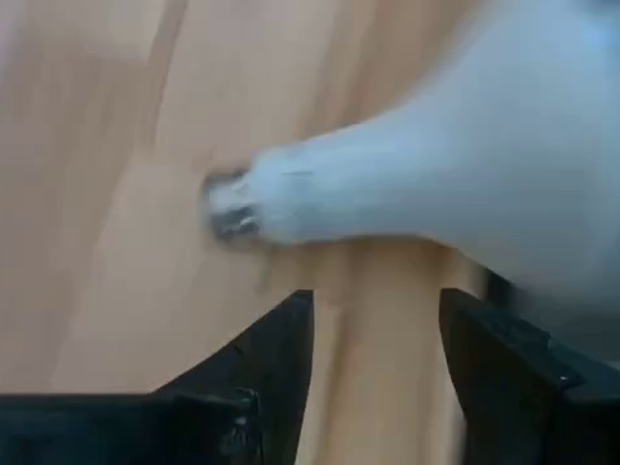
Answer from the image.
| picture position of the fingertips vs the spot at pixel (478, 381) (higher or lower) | Higher. |
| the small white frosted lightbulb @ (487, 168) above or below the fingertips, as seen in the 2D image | Above. |
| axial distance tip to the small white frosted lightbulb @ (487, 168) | 1 inch. |
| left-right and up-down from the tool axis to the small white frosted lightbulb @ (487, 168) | Move the gripper 1.4 inches to the right and 1.2 inches up. |
